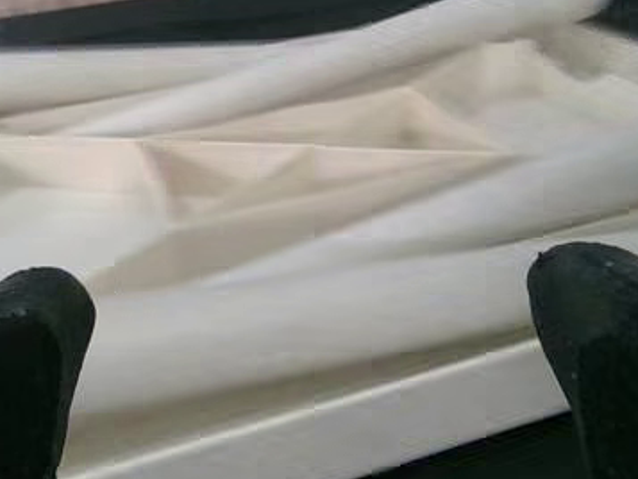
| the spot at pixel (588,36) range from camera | 48.2 cm |
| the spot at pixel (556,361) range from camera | 9.8 cm |
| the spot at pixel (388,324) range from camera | 21.6 cm |
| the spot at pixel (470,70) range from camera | 45.7 cm |
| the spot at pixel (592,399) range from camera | 8.7 cm |
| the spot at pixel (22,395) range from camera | 7.7 cm |
